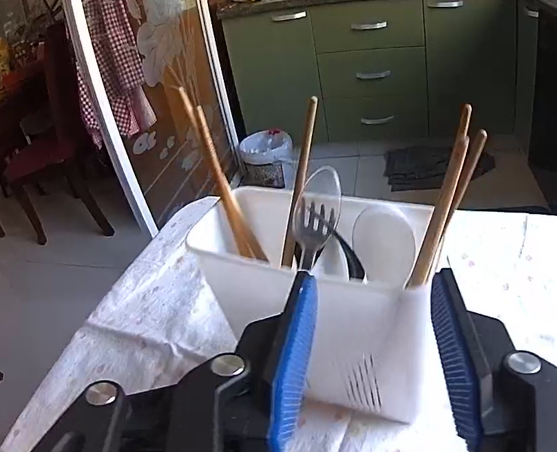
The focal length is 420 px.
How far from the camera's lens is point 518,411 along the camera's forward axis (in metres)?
0.062

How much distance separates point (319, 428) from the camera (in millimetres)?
290

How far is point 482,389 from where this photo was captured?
68 millimetres

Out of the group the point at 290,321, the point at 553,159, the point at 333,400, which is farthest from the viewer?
the point at 553,159

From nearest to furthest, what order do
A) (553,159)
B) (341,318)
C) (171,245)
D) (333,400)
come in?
(341,318) < (333,400) < (171,245) < (553,159)

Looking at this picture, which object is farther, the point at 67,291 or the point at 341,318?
the point at 67,291

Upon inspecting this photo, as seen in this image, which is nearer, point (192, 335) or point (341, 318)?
point (341, 318)

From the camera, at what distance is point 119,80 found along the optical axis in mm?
1144

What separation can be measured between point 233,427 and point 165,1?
61.19 inches

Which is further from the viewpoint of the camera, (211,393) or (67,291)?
(67,291)

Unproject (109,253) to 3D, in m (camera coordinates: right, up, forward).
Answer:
(-0.759, -0.133, 1.787)

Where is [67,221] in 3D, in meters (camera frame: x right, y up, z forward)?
(-1.151, -0.001, 2.094)

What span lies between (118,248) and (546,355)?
1.782 meters

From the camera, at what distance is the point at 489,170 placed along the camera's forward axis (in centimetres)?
165.7

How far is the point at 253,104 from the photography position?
191.8cm

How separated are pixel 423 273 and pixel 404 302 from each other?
0.053 feet

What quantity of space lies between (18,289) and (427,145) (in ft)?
6.806

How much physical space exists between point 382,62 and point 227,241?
1.612 meters

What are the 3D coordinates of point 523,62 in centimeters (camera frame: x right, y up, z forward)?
(97.0, 65.5, 141.0)

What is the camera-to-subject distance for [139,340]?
397 mm

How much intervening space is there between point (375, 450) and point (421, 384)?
7.4 cm

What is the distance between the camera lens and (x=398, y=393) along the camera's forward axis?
24.7cm

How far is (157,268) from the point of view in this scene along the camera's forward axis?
482 millimetres
